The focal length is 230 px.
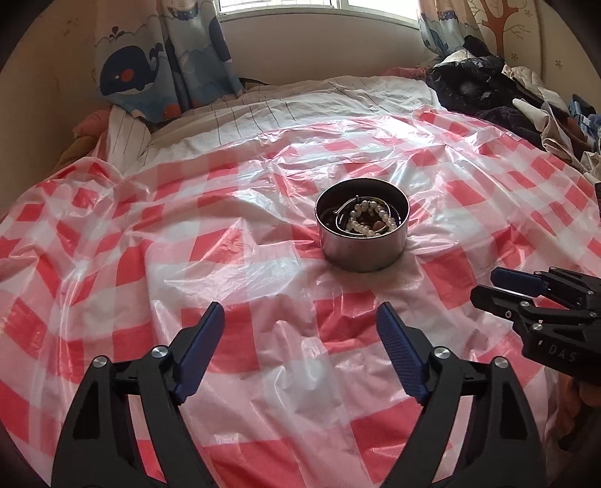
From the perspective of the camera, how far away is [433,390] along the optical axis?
0.176 feet

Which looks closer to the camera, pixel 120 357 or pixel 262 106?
pixel 120 357

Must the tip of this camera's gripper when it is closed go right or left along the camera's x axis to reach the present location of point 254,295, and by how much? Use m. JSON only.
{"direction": "left", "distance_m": 0.037}

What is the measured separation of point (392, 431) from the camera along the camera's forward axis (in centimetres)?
11.2

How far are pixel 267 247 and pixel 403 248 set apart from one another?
0.143 meters

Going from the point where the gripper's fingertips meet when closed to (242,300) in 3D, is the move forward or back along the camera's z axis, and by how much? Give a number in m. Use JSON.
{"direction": "forward", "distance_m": 0.054}

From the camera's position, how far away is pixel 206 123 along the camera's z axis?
0.599 m

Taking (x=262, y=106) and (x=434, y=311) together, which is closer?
(x=434, y=311)

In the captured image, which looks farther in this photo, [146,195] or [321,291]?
[146,195]

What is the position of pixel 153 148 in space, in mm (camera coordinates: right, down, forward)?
(-442, -291, 557)

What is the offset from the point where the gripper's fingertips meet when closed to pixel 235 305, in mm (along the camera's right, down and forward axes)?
(-52, 15, 49)

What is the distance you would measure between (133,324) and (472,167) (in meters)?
0.498

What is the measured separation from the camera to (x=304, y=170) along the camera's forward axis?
0.347 m

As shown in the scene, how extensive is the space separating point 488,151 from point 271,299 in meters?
0.534

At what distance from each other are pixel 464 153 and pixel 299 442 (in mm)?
525

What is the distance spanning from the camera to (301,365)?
15.4 centimetres

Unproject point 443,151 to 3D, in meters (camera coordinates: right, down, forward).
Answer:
(0.266, -0.172, 0.342)

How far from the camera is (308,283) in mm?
208

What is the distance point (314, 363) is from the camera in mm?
155

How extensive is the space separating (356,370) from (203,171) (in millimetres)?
410

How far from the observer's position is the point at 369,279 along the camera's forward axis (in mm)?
213

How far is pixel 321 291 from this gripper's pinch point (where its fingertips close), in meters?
0.077

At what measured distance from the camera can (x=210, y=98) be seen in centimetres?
70.2

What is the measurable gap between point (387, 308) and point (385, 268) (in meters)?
0.125

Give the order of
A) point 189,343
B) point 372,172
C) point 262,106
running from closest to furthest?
point 189,343, point 372,172, point 262,106

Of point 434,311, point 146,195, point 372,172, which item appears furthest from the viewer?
point 146,195

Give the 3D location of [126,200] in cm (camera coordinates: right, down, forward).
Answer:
(-36.0, -9.2, 38.0)
